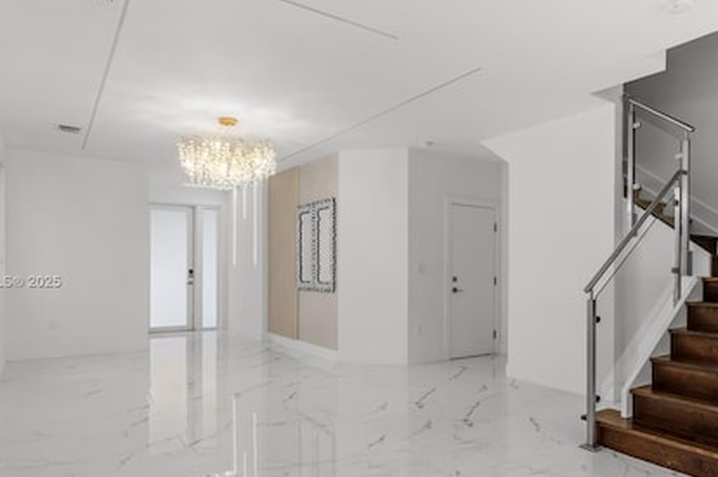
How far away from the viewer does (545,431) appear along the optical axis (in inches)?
146

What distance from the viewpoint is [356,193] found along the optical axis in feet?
22.2

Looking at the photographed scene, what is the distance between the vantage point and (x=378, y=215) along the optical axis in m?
6.63

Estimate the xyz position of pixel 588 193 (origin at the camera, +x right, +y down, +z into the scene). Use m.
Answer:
(2.06, -0.39, 4.87)

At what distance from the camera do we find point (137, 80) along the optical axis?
4.39 meters

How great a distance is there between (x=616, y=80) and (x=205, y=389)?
4.36 m

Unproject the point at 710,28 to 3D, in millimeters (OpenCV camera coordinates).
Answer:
(2060, -1221, 3225)

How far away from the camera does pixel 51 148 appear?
6.96 metres

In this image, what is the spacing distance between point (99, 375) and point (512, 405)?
4.26 m

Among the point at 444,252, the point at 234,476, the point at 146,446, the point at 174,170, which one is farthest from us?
the point at 174,170

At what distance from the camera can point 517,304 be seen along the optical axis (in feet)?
18.0

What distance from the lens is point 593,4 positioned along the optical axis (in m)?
3.00

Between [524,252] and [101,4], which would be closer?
[101,4]

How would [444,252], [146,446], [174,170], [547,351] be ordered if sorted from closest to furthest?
[146,446] < [547,351] < [444,252] < [174,170]

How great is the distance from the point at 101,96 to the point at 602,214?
4347mm

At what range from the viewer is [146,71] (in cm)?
420

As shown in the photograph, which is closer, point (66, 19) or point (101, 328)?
point (66, 19)

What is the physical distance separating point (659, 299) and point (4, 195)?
7.16m

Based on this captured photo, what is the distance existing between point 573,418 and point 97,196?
6404 millimetres

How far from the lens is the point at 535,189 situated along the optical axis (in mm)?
5397

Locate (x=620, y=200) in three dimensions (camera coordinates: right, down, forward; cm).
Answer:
(226, -32, 469)

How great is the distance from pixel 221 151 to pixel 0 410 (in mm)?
2953

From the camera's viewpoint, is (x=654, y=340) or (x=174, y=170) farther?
(x=174, y=170)
